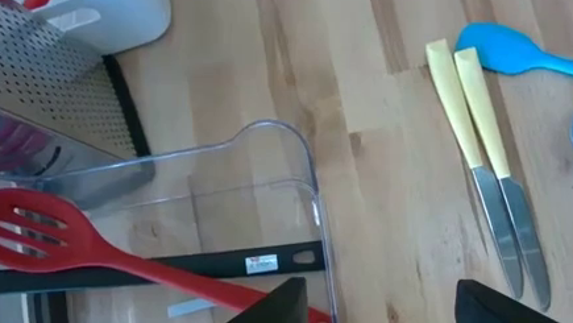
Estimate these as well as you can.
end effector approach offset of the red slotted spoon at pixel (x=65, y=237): 18 cm
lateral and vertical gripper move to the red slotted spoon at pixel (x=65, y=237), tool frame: left by 21 cm / down by 6 cm
